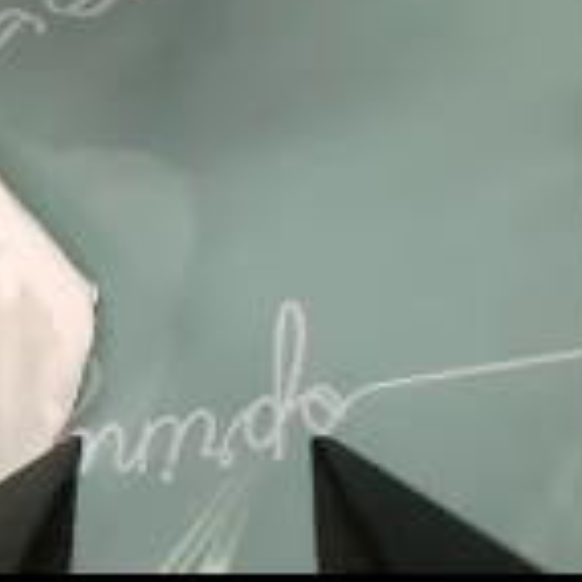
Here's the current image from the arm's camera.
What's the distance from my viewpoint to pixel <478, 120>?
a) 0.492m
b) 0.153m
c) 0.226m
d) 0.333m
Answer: c
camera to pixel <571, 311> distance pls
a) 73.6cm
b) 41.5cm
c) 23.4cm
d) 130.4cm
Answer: c
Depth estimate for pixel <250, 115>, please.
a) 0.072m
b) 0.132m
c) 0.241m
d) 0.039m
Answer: c
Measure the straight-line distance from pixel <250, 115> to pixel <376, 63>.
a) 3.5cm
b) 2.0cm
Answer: a
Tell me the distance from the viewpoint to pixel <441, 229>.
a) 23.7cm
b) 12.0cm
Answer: a
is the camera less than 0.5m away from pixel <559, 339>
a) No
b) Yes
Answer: b
